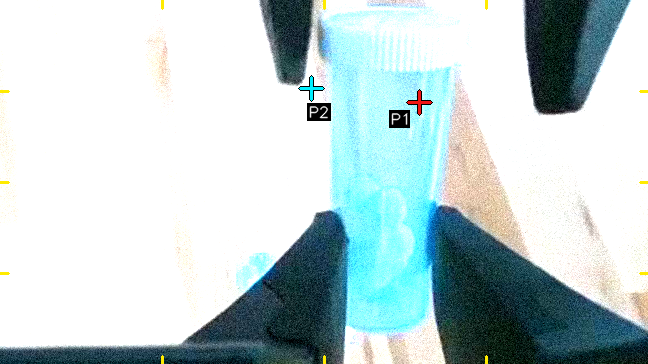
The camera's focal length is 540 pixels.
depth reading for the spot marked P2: 33.1 cm.
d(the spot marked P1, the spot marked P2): 24.5 cm.
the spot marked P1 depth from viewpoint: 9.1 cm.
